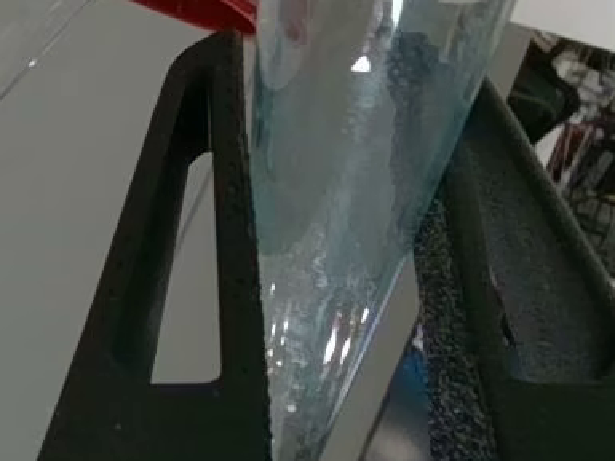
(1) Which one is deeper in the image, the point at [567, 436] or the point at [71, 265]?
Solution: point at [71, 265]
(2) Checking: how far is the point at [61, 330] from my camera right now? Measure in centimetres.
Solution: 55.0
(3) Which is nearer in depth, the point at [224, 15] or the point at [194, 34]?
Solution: point at [224, 15]
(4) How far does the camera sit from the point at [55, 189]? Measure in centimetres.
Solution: 50.7
